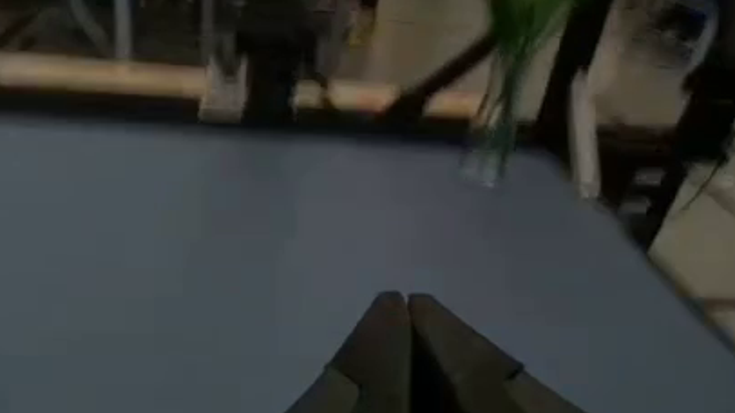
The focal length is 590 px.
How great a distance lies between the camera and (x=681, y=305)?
1.704 ft

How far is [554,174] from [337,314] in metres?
0.399

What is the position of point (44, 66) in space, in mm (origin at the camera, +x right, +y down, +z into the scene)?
(-424, -184, 765)

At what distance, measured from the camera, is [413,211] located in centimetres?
59.8

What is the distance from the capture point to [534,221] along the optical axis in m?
0.615

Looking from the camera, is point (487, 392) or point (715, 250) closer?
point (487, 392)

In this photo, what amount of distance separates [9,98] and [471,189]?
0.539 meters

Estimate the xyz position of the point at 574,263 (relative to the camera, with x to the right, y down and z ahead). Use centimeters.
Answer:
(19.6, 5.4, 55.4)

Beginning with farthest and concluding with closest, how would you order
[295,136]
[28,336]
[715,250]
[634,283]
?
[715,250] > [295,136] > [634,283] > [28,336]

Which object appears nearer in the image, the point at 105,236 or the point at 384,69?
the point at 105,236

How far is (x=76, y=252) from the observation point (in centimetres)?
46.2

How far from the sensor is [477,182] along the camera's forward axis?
26.70 inches

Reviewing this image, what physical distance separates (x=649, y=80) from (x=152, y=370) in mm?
4844

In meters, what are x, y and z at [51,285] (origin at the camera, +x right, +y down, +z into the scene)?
(-0.232, 0.058, 0.424)

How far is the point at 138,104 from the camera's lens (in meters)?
0.704

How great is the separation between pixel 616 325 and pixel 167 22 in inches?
152.52

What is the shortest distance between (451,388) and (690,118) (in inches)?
35.71

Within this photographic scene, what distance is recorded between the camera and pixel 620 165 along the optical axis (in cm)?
80.9

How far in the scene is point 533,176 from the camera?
2.337 ft

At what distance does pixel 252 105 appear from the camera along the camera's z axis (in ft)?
2.340

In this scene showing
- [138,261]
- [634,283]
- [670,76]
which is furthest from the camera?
[670,76]

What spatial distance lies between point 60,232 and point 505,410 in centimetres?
49.8
